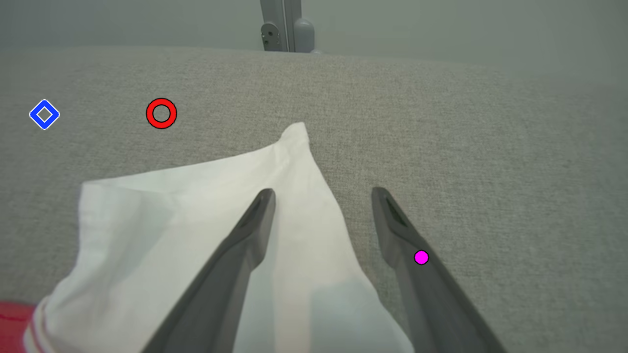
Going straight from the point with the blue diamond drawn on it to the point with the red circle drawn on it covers 3.3 inches.
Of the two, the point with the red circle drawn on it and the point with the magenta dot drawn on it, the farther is the point with the red circle drawn on it.
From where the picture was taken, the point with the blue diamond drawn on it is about 6.0 inches away.
